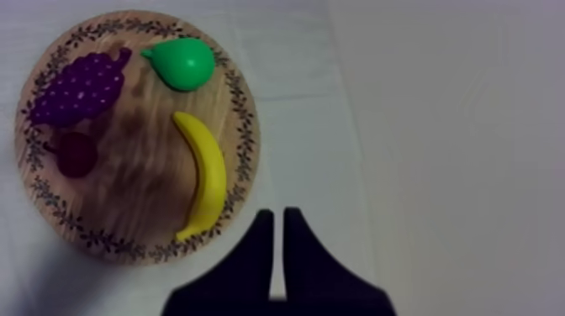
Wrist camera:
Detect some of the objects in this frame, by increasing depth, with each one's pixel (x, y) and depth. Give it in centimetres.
purple grape bunch: [89, 86], 27.5 cm
round wooden plate: [129, 209], 32.5 cm
green toy pear: [184, 64], 33.4 cm
yellow banana: [208, 205], 34.8 cm

